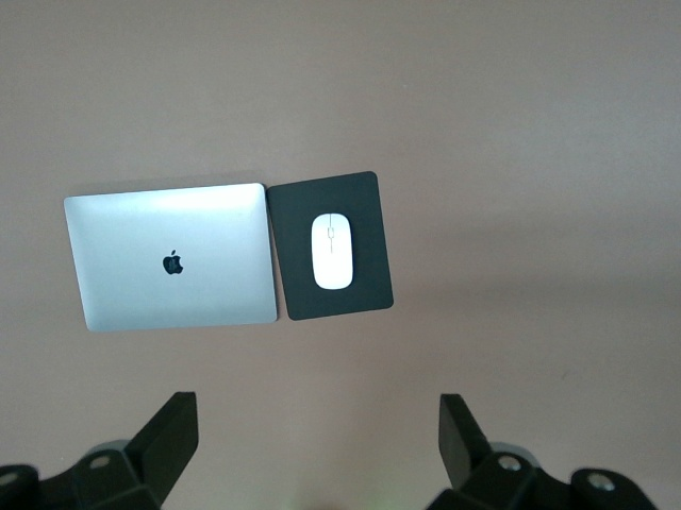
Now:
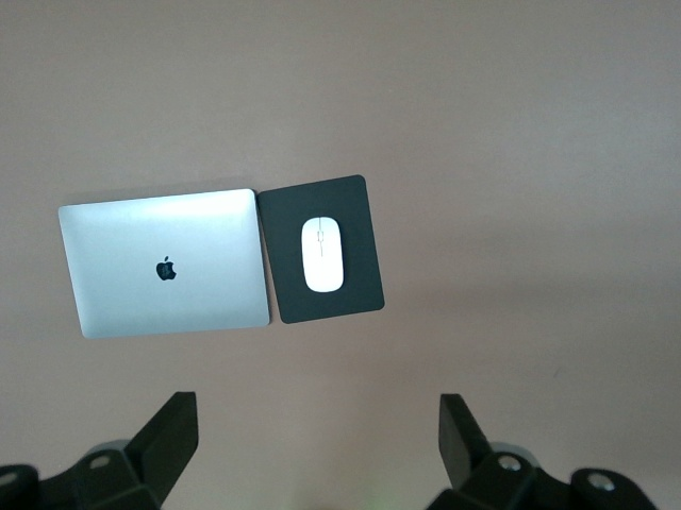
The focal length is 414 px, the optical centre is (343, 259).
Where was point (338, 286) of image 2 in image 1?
[347, 283]
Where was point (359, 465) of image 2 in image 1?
[363, 463]
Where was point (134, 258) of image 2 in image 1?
[141, 251]
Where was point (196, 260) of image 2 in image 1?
[203, 255]
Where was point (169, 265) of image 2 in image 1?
[176, 259]
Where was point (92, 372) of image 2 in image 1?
[96, 365]
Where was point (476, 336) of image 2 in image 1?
[484, 336]
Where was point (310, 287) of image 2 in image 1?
[318, 284]
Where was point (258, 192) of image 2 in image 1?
[267, 187]
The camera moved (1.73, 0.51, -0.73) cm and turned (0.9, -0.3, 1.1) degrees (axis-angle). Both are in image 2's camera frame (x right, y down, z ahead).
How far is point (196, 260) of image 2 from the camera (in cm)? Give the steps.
Same point in image 1: (203, 255)
Lens distortion: small
Without the rotation = (203, 255) rotated by (-0.9, 0.3, -1.1) degrees = (205, 264)
Disparity in x = 205 - 196 = 9 px, too small to triangulate
Depth by eye: about 62.9 cm
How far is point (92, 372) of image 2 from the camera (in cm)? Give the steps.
Same point in image 1: (96, 365)
Lens distortion: small
Without the rotation = (96, 365) rotated by (-0.9, 0.3, -1.1) degrees = (100, 376)
Disparity in x = 100 - 92 = 8 px, too small to triangulate
Depth by eye: about 67.1 cm
